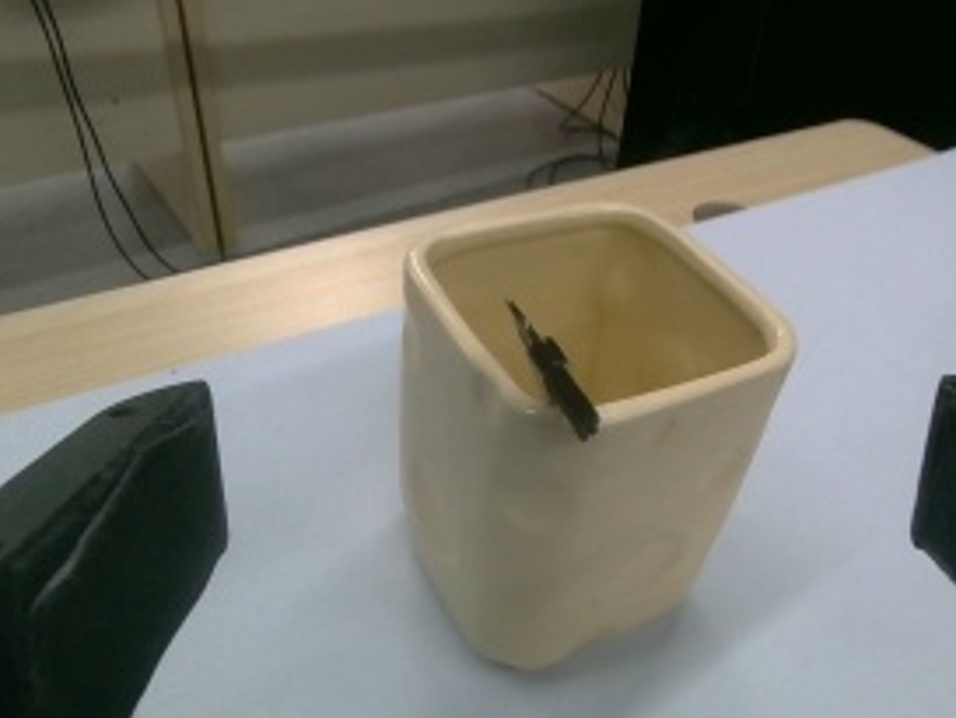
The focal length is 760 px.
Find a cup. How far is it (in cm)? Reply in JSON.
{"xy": [562, 527], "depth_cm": 17.4}
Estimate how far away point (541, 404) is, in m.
0.156
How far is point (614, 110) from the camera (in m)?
1.963
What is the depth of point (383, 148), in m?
1.847
